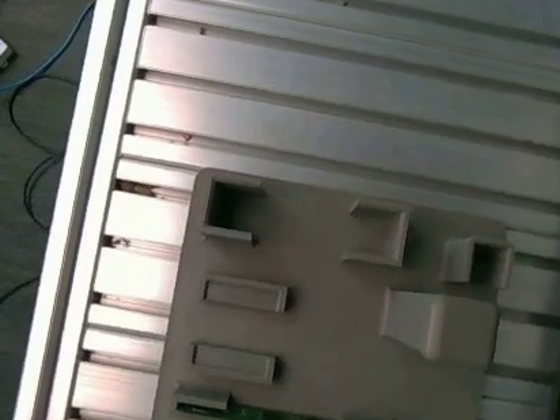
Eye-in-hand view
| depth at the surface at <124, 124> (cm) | 38.6 |
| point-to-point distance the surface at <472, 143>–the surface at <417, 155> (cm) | 4.0 |
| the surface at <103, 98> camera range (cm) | 38.8 |
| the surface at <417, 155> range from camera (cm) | 38.0 |
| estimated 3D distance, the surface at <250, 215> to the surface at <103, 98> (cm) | 13.4 |
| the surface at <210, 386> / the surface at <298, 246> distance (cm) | 11.1 |
